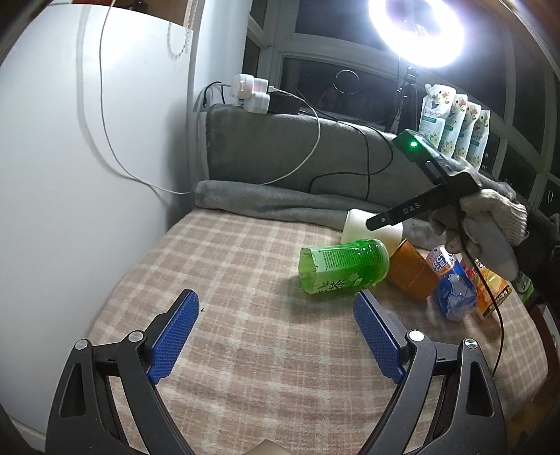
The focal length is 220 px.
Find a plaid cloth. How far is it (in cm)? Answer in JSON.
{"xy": [277, 362], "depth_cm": 18.9}
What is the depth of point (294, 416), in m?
0.141
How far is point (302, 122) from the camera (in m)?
0.365
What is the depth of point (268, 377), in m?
0.175
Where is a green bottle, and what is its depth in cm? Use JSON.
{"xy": [360, 263], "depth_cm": 25.5}
